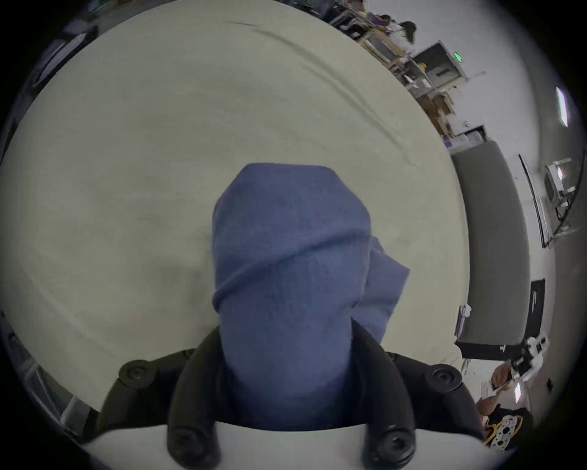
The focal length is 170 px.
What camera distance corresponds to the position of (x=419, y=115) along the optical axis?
624 mm

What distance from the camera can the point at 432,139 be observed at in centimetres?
62.0
